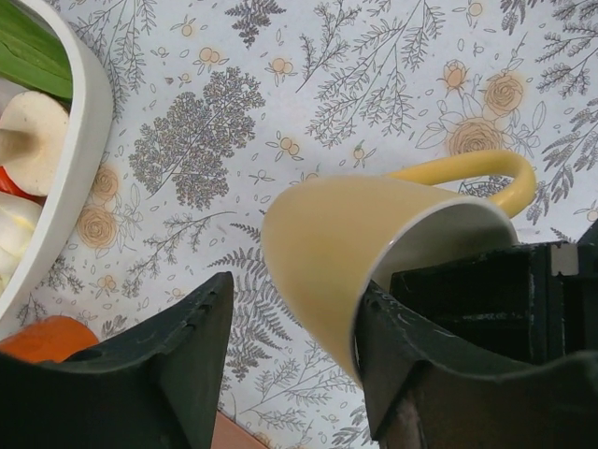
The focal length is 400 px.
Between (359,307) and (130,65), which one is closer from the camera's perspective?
(359,307)

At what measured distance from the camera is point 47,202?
272mm

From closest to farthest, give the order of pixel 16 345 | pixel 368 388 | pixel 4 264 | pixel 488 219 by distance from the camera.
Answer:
pixel 368 388, pixel 488 219, pixel 4 264, pixel 16 345

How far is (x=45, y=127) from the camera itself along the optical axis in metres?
0.306

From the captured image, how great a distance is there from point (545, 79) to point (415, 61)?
0.095m

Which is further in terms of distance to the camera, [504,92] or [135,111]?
[135,111]

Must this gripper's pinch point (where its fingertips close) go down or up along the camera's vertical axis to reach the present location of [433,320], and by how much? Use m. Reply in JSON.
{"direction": "down", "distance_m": 0.020}

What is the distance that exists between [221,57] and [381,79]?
0.127 metres

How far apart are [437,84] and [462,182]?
77 millimetres

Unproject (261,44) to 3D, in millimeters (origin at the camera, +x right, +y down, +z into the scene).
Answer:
(-30, -141, 315)

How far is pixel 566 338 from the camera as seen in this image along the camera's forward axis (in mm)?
114

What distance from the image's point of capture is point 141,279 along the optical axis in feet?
1.181

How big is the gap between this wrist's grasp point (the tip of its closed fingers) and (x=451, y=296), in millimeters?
68

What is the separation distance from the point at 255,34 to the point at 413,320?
0.284 metres

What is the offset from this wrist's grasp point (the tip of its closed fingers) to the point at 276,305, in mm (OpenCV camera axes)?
(-17, 50, 199)

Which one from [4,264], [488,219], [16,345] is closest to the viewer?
[488,219]

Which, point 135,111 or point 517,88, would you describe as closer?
point 517,88

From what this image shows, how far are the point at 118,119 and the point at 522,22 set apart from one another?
0.324 meters

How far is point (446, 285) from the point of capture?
0.167m

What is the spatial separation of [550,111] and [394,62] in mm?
121

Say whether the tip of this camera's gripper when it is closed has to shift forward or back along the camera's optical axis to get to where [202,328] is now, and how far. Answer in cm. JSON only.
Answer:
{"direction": "back", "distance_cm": 5.1}

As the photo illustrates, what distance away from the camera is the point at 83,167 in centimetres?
30.5

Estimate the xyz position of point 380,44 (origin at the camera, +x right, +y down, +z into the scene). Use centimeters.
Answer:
(6.2, -13.6, 30.4)

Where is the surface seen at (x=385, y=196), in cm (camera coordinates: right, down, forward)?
(3.2, -1.0, 14.8)

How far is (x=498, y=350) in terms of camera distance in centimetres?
13.8

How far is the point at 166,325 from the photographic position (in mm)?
91

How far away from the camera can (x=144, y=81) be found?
0.331m
